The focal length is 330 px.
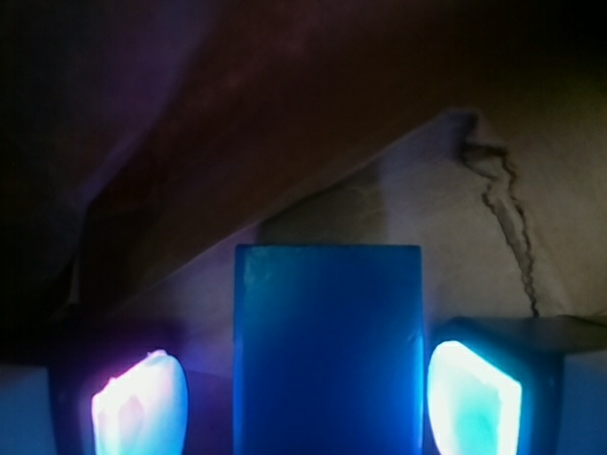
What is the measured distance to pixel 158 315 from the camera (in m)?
0.072

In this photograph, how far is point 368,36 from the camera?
7.3cm

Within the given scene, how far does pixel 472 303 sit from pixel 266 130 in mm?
57

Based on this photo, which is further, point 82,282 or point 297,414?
point 82,282

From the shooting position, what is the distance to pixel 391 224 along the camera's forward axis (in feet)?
0.226

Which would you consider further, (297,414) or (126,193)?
(126,193)

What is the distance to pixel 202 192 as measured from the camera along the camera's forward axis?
7.4cm

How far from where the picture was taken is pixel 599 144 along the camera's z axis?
0.217ft

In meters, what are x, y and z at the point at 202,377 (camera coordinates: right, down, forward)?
(-0.022, 0.033, 0.069)

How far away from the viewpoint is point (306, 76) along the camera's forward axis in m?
0.074

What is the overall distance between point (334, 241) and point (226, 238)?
2.4cm

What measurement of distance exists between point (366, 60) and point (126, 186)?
0.063 m

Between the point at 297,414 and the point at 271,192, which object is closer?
the point at 297,414

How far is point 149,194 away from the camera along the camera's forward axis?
75mm

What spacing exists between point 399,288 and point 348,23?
0.195ft

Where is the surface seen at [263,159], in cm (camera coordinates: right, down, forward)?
(-0.9, -1.5, 7.4)

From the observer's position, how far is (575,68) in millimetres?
69

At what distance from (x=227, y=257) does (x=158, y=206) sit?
21 millimetres

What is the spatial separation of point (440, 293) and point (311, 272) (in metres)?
0.031

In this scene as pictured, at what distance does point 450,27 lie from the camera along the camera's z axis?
2.88 inches

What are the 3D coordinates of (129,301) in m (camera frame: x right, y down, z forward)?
(-0.040, 0.017, 0.072)
